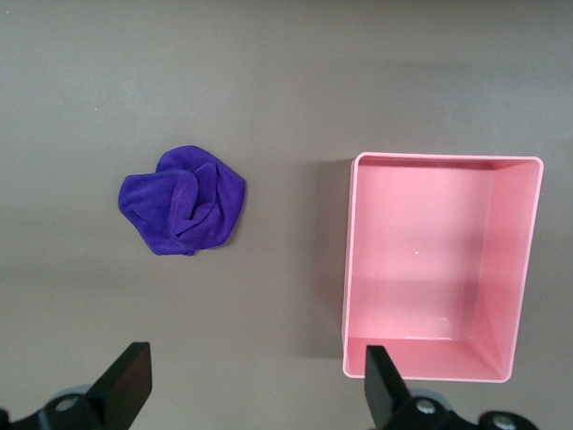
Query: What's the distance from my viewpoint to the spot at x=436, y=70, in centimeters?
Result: Approximately 53.6 cm.
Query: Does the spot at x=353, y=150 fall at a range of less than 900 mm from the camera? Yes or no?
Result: yes
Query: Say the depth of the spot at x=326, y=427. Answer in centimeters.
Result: I'd estimate 64.6 cm.
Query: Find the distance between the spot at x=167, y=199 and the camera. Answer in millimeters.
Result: 565 mm.
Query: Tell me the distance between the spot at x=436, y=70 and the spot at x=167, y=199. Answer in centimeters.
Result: The distance is about 44.9 cm.
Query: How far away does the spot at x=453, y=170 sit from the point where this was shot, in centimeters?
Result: It's roughly 55.9 cm from the lens.
